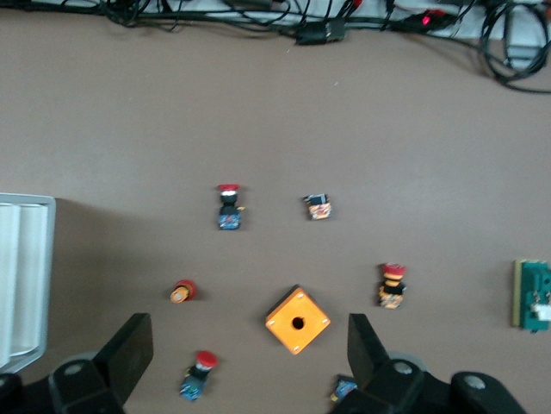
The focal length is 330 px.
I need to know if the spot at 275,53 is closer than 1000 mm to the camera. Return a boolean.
true
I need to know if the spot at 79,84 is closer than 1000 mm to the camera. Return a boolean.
true
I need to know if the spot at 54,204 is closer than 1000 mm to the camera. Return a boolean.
true
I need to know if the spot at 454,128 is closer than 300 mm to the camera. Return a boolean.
false
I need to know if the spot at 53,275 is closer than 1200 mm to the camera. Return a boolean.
true
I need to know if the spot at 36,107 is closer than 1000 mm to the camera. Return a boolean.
true
